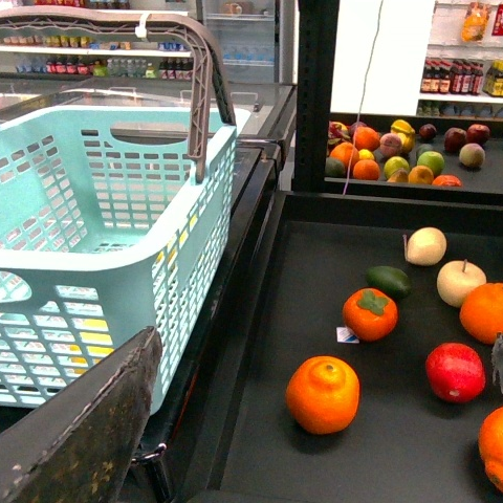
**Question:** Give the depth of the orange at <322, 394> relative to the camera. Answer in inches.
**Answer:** It's 19.0 in away.

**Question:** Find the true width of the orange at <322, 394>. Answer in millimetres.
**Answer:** 90 mm, roughly.

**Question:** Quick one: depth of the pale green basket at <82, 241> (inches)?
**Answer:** It's 23.4 in away.

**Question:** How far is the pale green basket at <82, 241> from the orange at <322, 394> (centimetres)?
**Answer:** roughly 39.7 cm

